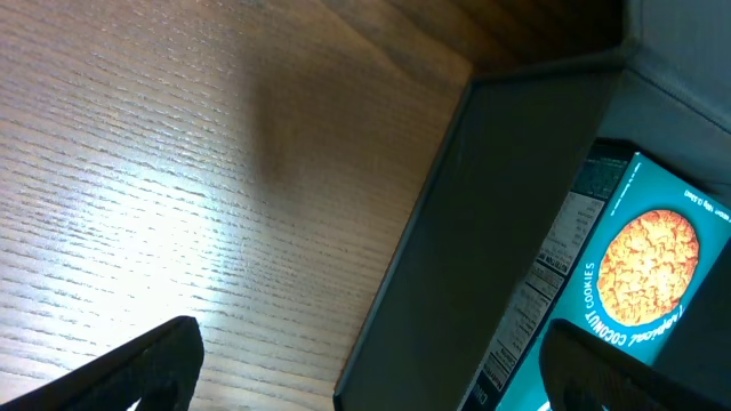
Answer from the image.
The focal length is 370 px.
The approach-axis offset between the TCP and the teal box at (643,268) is 3 inches.
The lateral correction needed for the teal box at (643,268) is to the right.
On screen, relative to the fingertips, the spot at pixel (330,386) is lower.
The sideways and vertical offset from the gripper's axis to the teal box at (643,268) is 5 inches right and 1 inch down.
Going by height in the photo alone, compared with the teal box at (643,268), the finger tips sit lower.
